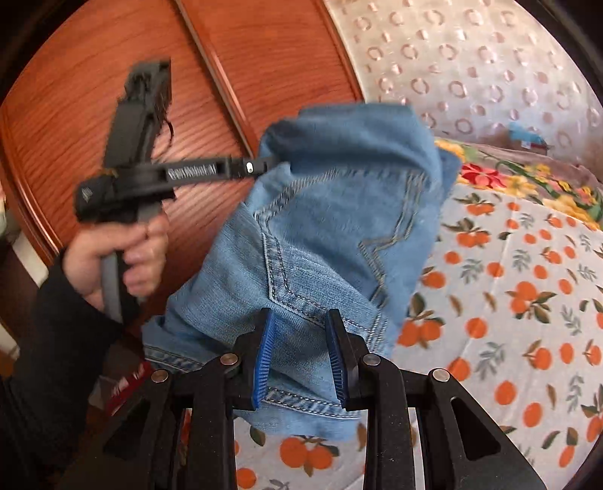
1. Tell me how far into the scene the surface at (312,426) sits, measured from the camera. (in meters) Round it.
Around 0.11m
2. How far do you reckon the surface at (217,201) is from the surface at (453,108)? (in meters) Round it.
Around 1.80m
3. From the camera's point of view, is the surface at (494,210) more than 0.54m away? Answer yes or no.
No
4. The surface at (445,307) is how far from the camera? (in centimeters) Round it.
Around 19cm
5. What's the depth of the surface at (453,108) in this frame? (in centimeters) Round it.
Around 121cm
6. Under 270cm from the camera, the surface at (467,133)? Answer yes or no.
Yes
